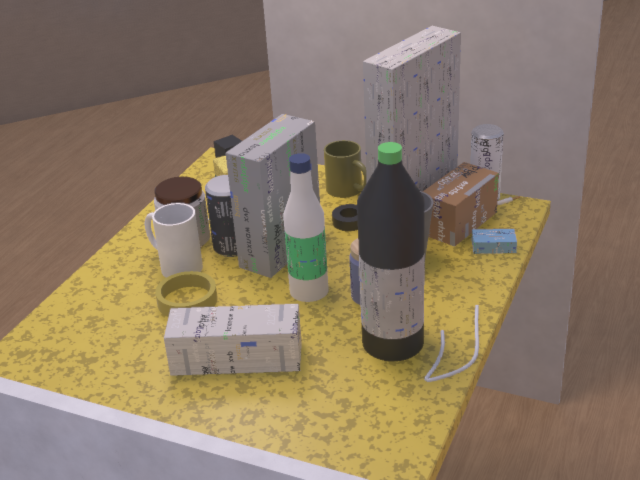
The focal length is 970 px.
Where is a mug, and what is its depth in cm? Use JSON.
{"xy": [175, 238], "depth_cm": 149.8}
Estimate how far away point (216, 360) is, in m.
1.329
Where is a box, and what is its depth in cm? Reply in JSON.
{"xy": [267, 189], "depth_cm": 145.6}
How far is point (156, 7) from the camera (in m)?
3.805
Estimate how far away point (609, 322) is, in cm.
256.0
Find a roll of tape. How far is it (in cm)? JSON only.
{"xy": [343, 218], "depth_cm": 163.6}
